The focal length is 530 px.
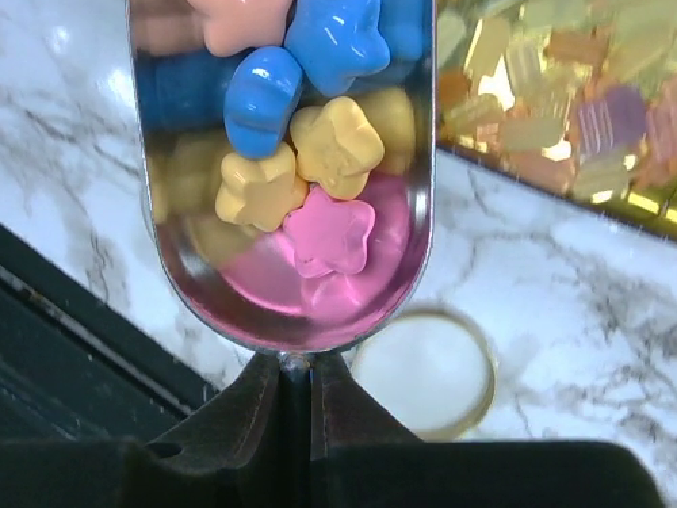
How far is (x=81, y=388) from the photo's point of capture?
33.8cm

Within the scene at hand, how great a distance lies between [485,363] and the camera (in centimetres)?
31.2

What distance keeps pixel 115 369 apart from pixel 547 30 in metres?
0.309

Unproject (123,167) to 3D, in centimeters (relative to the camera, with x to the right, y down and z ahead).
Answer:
(-11.9, -4.8, 29.3)

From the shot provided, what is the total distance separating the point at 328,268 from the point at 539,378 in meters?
0.235

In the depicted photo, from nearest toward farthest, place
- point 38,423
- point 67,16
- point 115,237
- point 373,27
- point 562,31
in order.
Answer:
point 373,27, point 562,31, point 67,16, point 115,237, point 38,423

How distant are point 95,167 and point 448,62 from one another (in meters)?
0.196

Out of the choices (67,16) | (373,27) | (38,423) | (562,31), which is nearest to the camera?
(373,27)

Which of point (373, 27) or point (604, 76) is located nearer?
point (373, 27)

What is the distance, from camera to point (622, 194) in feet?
0.884

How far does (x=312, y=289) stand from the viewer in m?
0.124

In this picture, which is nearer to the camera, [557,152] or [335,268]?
[335,268]

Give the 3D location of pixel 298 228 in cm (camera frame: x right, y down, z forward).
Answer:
(-0.9, -0.6, 12.4)

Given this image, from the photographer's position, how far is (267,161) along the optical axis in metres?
0.120

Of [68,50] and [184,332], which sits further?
[184,332]

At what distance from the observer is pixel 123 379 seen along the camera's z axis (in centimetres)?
33.5

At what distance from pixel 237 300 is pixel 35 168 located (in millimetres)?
236

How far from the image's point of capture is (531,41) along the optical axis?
0.250 meters

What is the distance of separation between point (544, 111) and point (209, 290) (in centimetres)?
20.7

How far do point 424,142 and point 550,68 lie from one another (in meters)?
0.172

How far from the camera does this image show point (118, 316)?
322 millimetres

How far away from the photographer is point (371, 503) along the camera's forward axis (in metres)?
0.031

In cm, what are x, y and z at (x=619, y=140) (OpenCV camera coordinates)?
(13.7, -5.5, 26.4)
